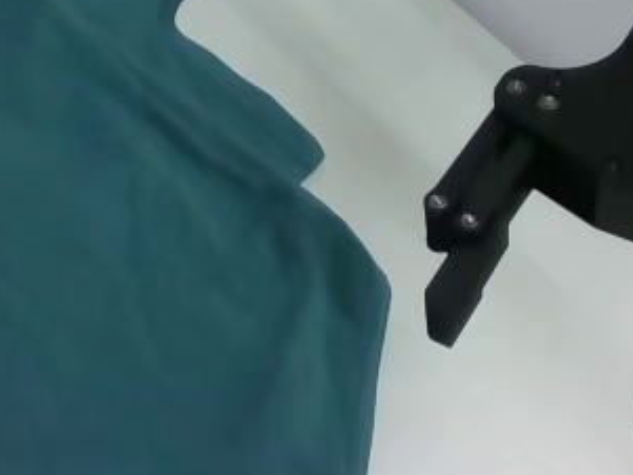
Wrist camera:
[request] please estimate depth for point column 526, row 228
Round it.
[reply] 0.63 m.
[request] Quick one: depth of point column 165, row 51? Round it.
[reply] 0.51 m.
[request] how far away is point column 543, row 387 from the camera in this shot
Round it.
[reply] 0.53 m.
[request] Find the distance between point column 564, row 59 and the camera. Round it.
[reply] 0.82 m.
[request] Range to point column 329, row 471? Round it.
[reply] 0.40 m.
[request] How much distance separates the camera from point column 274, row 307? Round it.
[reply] 0.44 m.
